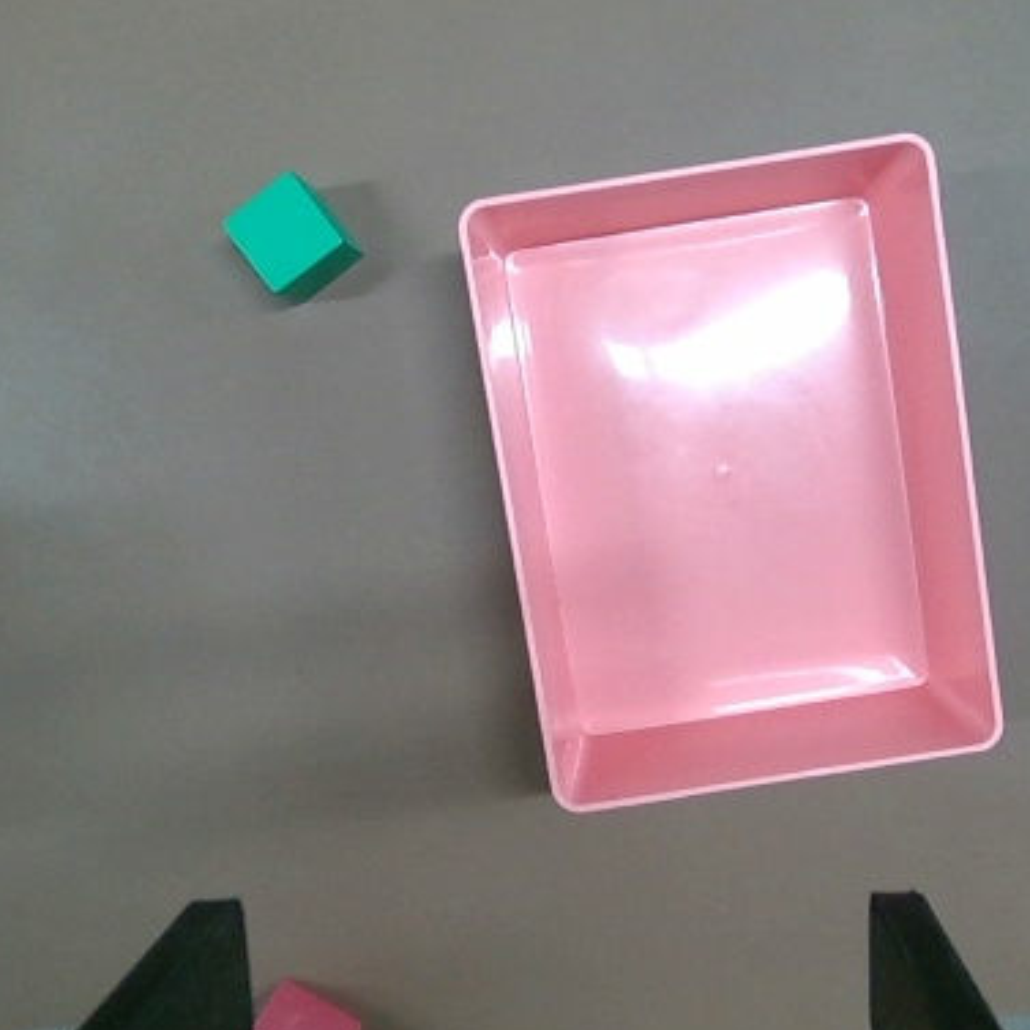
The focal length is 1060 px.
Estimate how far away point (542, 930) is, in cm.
67.2
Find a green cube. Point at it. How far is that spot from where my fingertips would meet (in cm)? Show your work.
Where the fingertips would meet: at (560, 911), depth ≈ 16.4 cm
Green cube: at (285, 233), depth ≈ 57.8 cm
Ahead = object depth - fingertip depth = 57.8 - 16.4 = 41.4 cm
Right of the fingertips ≈ -17.8 cm
Down from the fingertips ≈ -22.0 cm
Distance = sqrt(ahead^2 + right^2 + down^2) = sqrt(41.4^2 + (-17.8)^2 + (-22.0)^2) = 50.1 cm
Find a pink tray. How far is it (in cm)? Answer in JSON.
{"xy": [717, 345], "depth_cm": 62.8}
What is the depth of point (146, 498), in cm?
64.0
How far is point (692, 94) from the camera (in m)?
0.61
